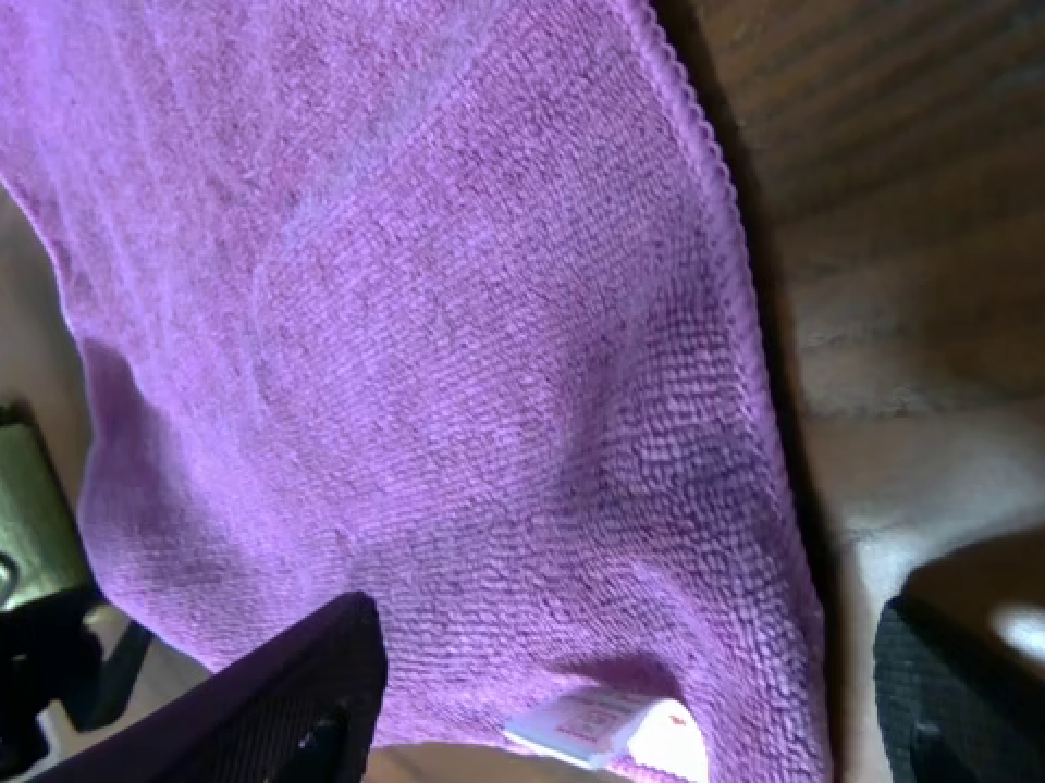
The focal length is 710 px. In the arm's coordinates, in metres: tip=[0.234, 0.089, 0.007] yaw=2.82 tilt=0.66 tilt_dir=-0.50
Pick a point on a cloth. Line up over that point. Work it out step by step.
Cloth: pixel (377, 203)
Going straight down, the gripper lands at: (676, 603)
Error right in the picture: about -0.074 m
Error up in the picture: about 0.054 m
Picture right, in the arm's axes = (cos(yaw), sin(yaw)) = (cos(2.82), sin(2.82)) = (-0.949, 0.316)
Picture up, in the arm's axes = (-sin(yaw), cos(yaw)) = (-0.316, -0.949)
Move = error right * picture right + error up * picture up = -0.074 * (-0.949, 0.316) + 0.054 * (-0.316, -0.949) = (0.053, -0.075) m
Target = tip + move = (0.234, 0.089) + (0.053, -0.075) = (0.287, 0.014) m
Length of the move = sqrt(0.053^2 + (-0.075)^2) = 0.092 m
Lined up before moving (within 0.02 m)? 0.092 >= 0.02, so no
